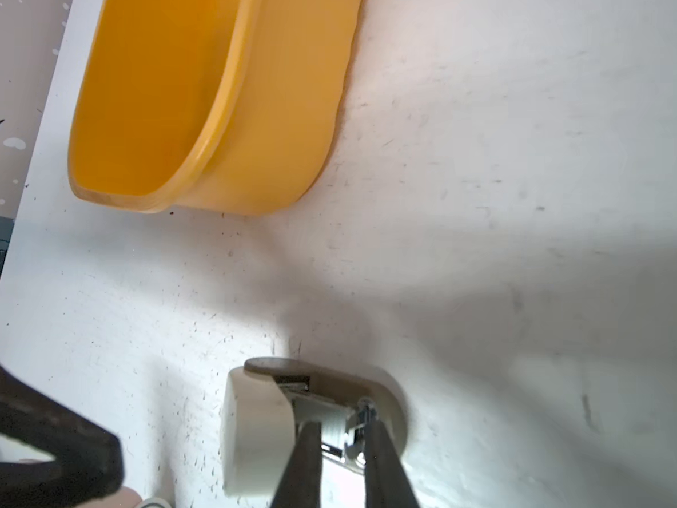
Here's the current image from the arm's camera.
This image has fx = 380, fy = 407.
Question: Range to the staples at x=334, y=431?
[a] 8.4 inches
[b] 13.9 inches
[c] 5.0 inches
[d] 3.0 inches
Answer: c

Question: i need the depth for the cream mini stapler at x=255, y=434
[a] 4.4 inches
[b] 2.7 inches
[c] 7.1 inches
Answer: a

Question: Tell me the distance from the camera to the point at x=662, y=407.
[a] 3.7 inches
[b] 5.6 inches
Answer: a

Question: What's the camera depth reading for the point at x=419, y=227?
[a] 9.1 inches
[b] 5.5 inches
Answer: b

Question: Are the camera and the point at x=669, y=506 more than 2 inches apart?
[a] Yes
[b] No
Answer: a

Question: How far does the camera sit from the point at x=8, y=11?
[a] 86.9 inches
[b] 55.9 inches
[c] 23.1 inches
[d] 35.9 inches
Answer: c

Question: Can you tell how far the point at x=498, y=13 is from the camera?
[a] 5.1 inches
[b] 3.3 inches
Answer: a

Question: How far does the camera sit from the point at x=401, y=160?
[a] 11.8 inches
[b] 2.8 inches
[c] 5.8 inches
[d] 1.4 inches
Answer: c

